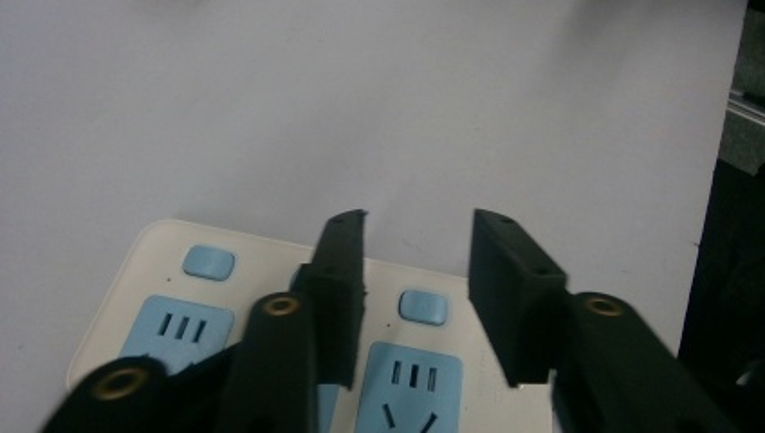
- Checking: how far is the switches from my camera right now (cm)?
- 14.8 cm.
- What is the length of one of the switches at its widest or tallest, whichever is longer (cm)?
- Estimated 1.8 cm.
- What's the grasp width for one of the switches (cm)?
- About 1.1 cm across.
